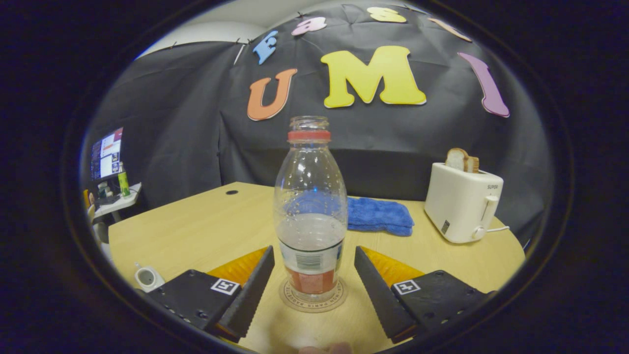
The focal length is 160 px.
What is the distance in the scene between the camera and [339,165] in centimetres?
51.9

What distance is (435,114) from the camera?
320 mm

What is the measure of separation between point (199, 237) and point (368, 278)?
1.218 feet

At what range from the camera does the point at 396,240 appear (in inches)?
10.83

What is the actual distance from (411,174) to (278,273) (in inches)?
17.93

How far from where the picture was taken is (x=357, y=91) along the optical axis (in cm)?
43.3

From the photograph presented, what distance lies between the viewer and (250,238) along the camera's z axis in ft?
0.988

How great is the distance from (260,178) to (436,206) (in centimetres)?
73.1

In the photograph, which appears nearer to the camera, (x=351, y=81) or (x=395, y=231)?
(x=395, y=231)

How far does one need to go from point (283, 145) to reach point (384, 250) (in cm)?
55.0

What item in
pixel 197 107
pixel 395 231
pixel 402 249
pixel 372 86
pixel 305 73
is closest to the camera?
pixel 402 249

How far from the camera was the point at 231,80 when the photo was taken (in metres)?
0.801

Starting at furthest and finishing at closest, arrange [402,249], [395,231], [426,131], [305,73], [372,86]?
[305,73]
[372,86]
[426,131]
[395,231]
[402,249]

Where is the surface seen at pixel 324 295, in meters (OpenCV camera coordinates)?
(0.010, 0.152, 0.138)

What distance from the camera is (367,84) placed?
16.06 inches

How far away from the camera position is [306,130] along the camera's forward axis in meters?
0.103

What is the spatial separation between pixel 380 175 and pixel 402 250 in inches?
11.28

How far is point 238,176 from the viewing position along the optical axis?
2.771 feet

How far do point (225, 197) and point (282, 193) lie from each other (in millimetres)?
577

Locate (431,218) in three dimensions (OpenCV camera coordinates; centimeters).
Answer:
(30.4, 11.3, 32.1)

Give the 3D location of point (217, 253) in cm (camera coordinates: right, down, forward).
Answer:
(-19.3, 16.3, 23.2)

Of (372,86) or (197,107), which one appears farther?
(197,107)

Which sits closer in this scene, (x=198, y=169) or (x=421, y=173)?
(x=421, y=173)
